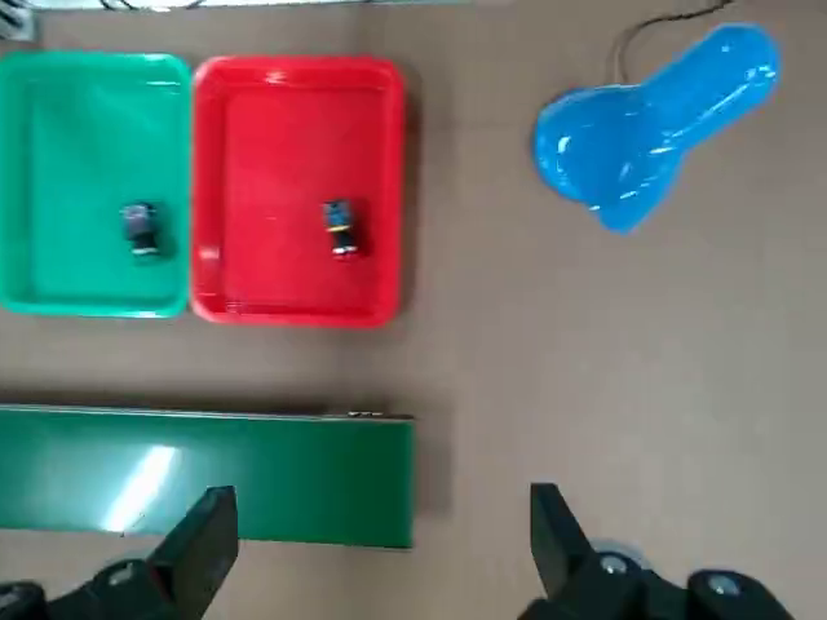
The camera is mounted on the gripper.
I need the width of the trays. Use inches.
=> Something like 10.4in.
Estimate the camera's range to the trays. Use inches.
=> The depth is 25.7in.
